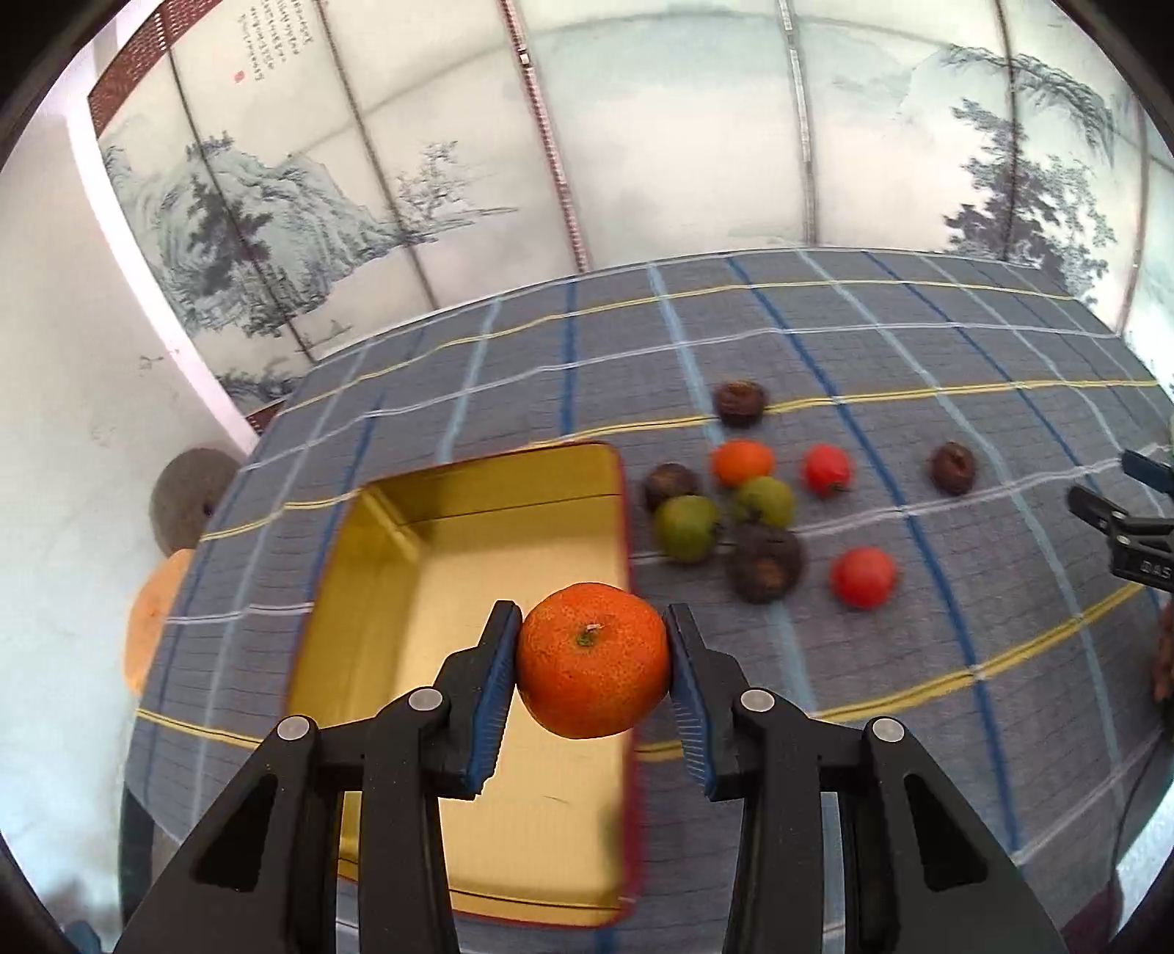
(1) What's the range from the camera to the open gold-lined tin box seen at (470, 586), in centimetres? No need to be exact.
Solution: 27 cm
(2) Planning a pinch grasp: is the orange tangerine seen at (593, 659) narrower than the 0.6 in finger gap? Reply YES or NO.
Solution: NO
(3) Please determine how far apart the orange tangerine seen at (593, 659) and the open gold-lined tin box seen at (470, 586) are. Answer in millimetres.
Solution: 187 mm
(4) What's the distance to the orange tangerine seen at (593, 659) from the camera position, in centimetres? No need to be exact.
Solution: 9 cm
